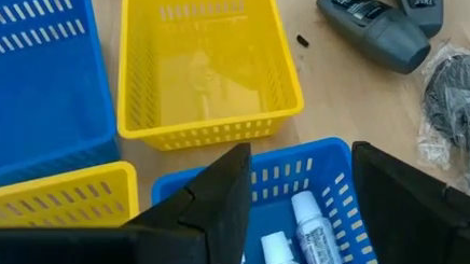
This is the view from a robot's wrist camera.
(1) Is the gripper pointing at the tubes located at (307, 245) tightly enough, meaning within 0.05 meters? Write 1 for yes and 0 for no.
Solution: 0
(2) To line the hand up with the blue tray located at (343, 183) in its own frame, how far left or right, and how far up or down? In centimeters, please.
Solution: 3.4 centimeters right / 6.4 centimeters down
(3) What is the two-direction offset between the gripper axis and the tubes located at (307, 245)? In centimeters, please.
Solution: 1.3 centimeters right / 10.1 centimeters down
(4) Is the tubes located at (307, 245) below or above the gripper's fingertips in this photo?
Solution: below
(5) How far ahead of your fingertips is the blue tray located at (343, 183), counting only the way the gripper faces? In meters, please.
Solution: 0.079 meters
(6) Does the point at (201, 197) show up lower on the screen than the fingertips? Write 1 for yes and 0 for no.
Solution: 1
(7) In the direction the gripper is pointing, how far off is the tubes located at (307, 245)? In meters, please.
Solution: 0.069 meters
